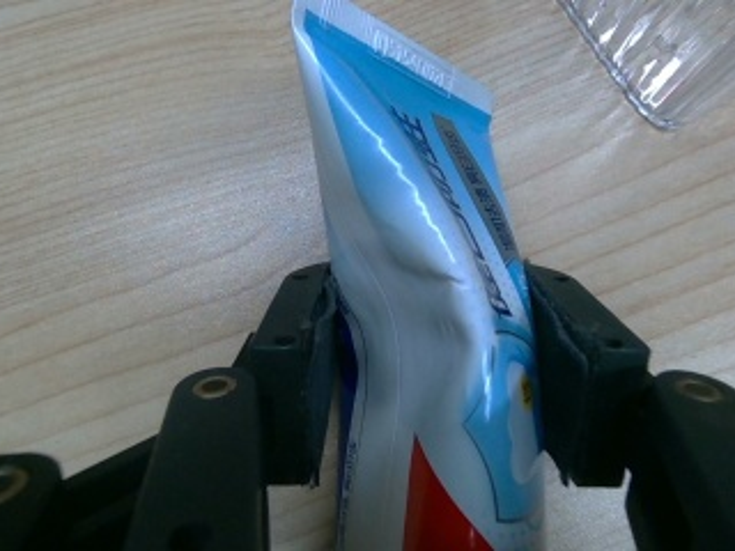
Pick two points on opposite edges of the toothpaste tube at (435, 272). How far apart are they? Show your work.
True size ≈ 2.9 cm
Endpoints: (336, 281), (521, 265)
Size in pixels = √((521 − 336)² + (281 − 265)²) = 186 px
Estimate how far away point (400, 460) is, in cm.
7.8
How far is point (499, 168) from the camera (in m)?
0.118
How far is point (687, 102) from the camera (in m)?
0.116
